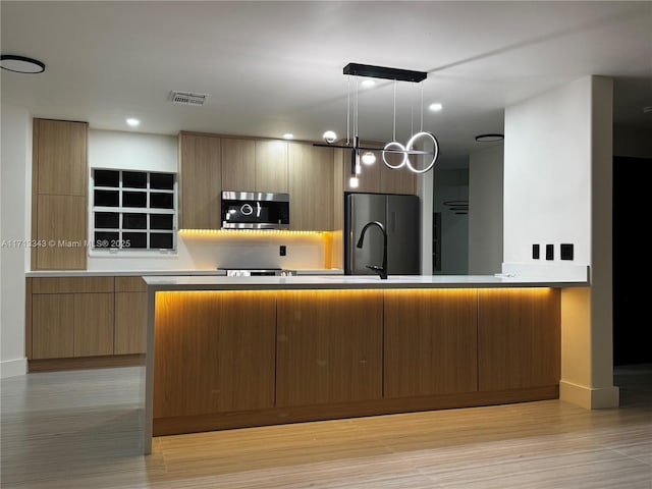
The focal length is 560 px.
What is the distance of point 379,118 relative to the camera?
220 inches

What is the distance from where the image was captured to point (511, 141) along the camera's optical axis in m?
5.11

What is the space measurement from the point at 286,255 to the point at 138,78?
10.6ft

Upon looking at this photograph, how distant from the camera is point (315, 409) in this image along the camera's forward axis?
3.76 metres

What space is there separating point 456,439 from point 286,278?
4.90ft

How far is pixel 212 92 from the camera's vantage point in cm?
475

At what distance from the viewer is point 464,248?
10453 mm

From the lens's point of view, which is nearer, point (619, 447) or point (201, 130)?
point (619, 447)

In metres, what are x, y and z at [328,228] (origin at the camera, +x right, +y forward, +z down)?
(0.03, 6.87, -0.19)

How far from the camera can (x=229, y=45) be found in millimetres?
3664

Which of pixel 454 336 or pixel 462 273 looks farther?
pixel 462 273

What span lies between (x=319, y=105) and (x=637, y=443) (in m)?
3.61

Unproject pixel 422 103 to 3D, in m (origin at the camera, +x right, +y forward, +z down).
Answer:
(0.87, 5.03, -1.27)

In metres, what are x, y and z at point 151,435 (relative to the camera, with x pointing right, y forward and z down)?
(-0.99, 3.15, 1.08)

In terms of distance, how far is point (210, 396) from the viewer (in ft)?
11.5

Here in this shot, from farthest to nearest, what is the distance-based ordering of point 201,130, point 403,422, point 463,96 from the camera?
point 201,130
point 463,96
point 403,422

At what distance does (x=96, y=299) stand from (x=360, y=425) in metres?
3.41

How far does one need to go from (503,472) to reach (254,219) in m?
4.26

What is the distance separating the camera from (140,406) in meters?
4.17

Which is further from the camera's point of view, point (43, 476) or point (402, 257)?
point (402, 257)

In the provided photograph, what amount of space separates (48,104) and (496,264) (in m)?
5.45

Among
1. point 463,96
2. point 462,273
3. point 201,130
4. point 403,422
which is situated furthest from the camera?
point 462,273

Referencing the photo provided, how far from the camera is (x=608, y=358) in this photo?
4.30 meters
